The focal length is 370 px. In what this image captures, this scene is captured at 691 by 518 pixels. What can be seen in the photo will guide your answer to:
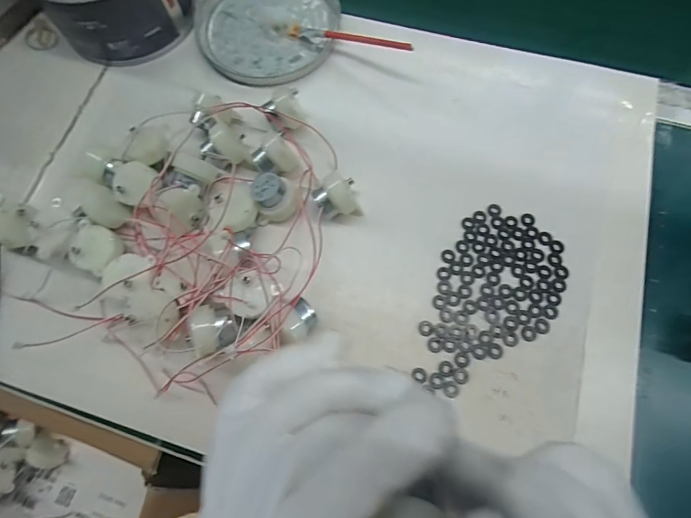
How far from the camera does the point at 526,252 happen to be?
0.278 metres

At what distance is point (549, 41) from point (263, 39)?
0.800m

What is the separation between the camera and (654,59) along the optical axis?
765mm

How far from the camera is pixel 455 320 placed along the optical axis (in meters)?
0.265

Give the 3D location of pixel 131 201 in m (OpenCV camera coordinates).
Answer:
(-0.160, -0.043, 0.279)

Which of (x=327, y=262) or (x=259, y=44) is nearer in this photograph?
(x=327, y=262)

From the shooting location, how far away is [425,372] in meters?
0.256

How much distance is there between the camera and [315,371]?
16.4 centimetres

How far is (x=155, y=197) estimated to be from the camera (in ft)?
0.881

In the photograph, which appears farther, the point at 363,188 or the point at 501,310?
the point at 363,188

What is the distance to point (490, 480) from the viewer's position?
0.128 metres

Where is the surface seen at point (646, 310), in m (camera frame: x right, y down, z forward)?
(0.211, 0.036, 0.262)

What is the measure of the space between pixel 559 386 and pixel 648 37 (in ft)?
2.878

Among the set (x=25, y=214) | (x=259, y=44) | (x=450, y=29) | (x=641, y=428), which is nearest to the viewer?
(x=641, y=428)

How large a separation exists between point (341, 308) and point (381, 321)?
0.100 feet

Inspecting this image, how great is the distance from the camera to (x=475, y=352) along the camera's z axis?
25.8 centimetres

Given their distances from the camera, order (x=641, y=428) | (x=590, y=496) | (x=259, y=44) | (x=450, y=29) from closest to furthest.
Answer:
1. (x=590, y=496)
2. (x=641, y=428)
3. (x=259, y=44)
4. (x=450, y=29)

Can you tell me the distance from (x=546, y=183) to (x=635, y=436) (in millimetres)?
183

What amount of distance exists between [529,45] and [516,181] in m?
0.793

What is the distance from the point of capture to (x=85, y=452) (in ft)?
1.274

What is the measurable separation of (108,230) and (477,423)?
0.287 meters

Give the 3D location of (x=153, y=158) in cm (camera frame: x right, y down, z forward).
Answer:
(-14.7, -7.7, 28.7)
